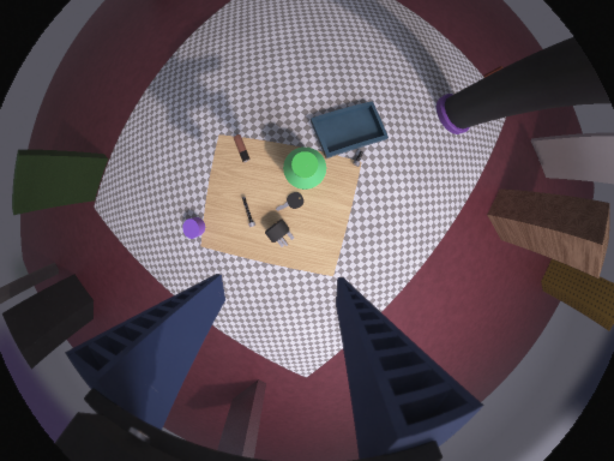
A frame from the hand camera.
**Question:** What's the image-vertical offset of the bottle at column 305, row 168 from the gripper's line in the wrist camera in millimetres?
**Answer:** 75 up

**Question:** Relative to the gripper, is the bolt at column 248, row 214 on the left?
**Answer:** yes

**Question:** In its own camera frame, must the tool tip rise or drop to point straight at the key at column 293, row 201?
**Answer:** up

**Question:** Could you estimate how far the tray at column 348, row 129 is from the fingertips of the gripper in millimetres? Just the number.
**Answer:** 312

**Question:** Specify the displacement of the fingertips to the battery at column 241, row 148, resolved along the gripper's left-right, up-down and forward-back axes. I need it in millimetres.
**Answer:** 97 to the left; 122 up; 239 forward

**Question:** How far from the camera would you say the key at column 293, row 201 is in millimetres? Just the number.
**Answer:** 345

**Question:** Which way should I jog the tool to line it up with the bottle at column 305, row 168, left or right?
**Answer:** right

